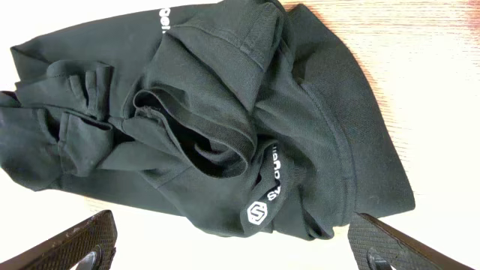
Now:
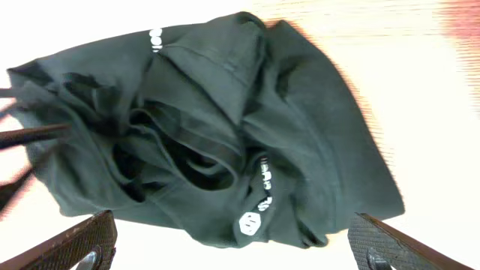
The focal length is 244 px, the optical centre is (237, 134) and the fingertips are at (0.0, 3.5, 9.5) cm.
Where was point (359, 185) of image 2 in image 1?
[372, 179]
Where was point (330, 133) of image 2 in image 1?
[346, 123]
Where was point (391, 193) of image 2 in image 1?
[403, 189]
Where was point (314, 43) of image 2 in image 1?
[333, 30]
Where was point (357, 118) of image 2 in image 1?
[373, 109]
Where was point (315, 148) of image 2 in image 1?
[329, 138]
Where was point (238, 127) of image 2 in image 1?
[251, 113]
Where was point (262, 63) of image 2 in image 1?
[278, 47]
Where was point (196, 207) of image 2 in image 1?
[201, 194]
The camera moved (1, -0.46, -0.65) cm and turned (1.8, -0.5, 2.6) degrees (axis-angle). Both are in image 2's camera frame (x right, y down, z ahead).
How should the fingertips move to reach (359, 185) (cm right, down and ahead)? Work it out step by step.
Same point in image 1: (372, 179)
Lens distortion: small
Without the rotation = (372, 179) rotated by (-1.8, 0.5, -2.6) degrees = (378, 181)
Parallax in x = 378 - 359 = 19 px
Pixels from centre = 378 - 237 = 141 px
Depth = (focal length * move right - pixels from centre * move ahead) / parallax = (244 * 1 - 141 * (-0.65)) / 19 = (244 - (-91.65)) / 19 = 335.65 / 19 = 17.7 cm
Right of the camera = (x - centre x) * depth / focal length = (359 - 237) * 17.7 / 244 = 8.8 cm
Down from the camera = (y - centre y) * depth / focal length = (185 - 134) * 17.7 / 244 = 3.7 cm
Offset = (right, down, depth) - fingertips = (8.8, 3.7, 17.7) - (0.0, 3.5, 9.5) = (8.8, 0.2, 8.2) cm
Is that point where the fingertips would close? no
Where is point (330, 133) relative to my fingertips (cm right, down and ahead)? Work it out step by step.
Same point in image 1: (346, 123)
Lens distortion: small
Without the rotation = (346, 123) rotated by (-1.8, 0.5, -2.6) degrees = (348, 126)
Parallax in x = 348 - 330 = 18 px
Pixels from centre = 348 - 237 = 111 px
Depth = (focal length * move right - pixels from centre * move ahead) / parallax = (244 * 1 - 111 * (-0.65)) / 18 = (244 - (-72.15)) / 18 = 316.15 / 18 = 17.6 cm
Right of the camera = (x - centre x) * depth / focal length = (330 - 237) * 17.6 / 244 = 6.7 cm
Down from the camera = (y - centre y) * depth / focal length = (133 - 134) * 17.6 / 244 = -0.1 cm
Offset = (right, down, depth) - fingertips = (6.7, -0.1, 17.6) - (0.0, 3.5, 9.5) = (6.7, -3.6, 8.1) cm
Is that point where the fingertips would close? no
